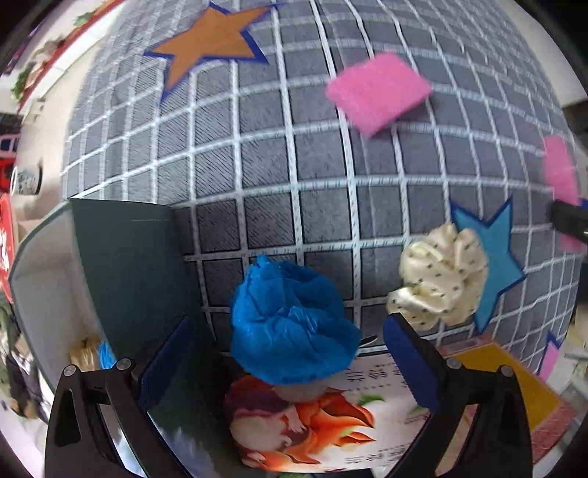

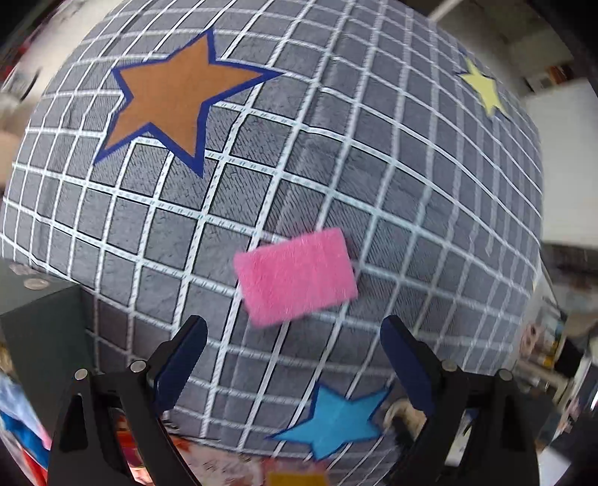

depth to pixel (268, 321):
13.3 cm
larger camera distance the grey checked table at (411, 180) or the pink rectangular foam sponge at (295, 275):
the grey checked table
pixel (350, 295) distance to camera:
13.9 cm
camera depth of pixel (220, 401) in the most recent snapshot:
15.6 cm
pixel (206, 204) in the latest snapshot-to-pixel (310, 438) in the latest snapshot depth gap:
3.4 cm
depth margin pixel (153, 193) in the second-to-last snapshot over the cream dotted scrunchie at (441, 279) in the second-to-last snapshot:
5.1 cm
